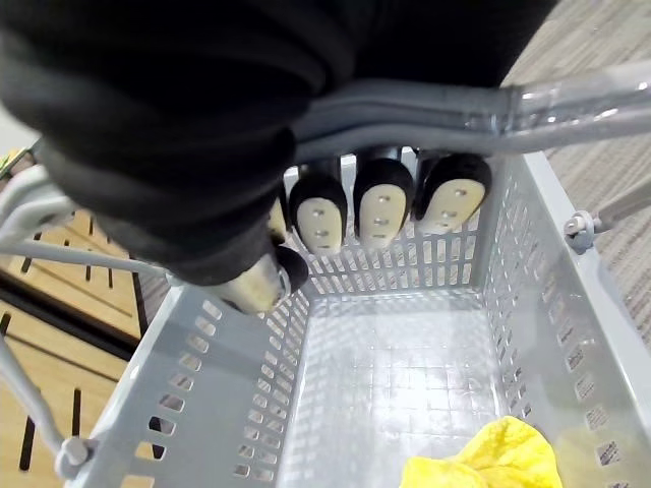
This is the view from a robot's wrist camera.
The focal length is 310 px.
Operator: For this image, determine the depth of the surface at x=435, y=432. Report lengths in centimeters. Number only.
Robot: 28.6
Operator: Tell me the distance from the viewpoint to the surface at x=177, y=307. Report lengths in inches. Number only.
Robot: 8.8
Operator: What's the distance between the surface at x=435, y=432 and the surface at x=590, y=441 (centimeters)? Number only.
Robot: 17.4
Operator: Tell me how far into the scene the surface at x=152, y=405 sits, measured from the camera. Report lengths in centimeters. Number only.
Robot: 19.4
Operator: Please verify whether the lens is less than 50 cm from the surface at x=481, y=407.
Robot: Yes
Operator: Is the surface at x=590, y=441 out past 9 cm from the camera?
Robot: Yes
